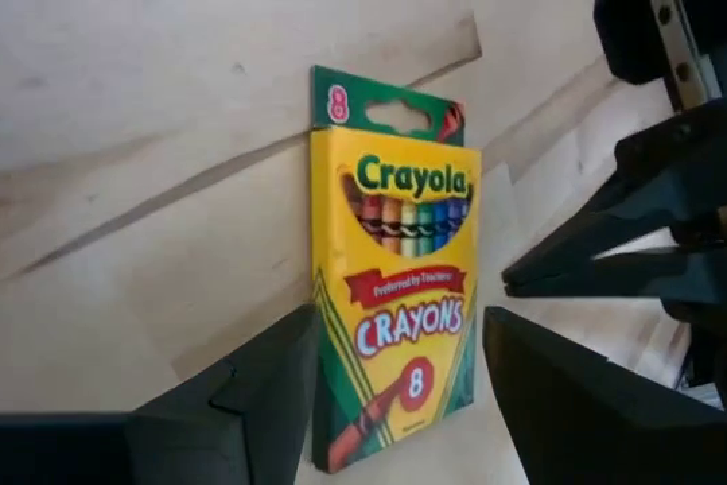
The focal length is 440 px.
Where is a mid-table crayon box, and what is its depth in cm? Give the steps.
Pixel: (395, 187)
Endpoints: (395, 86), (395, 439)
Size in the image = 439 - 86 = 353 px
Actual size ≈ 11.4 cm
Distance = focal length · actual size / size in the image = 440 · 11.4 / 353 = 14.2 cm
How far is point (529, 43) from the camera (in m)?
0.201
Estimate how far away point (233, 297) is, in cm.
11.1
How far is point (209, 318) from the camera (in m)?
0.107
